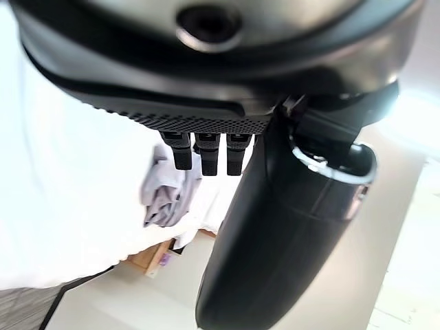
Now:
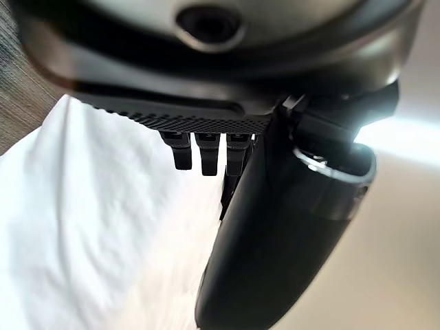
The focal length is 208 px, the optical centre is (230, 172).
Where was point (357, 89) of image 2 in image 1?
on the gripper
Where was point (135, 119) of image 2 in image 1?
on the gripper
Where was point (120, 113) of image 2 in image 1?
on the gripper
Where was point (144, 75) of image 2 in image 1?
on the gripper
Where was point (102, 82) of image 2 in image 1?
on the gripper
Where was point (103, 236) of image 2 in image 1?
[64, 131]
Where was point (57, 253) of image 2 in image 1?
[17, 139]
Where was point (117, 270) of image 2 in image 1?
[79, 164]
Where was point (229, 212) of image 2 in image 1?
on the gripper
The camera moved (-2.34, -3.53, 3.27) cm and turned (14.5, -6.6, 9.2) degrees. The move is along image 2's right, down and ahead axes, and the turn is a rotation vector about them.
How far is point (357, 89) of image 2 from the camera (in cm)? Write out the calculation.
Same point in image 1: it moves with the camera, so can't triangulate
Estimated depth ~ 5.3 cm
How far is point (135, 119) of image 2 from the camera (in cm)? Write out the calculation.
Same point in image 1: it moves with the camera, so can't triangulate
Estimated depth ~ 8.0 cm
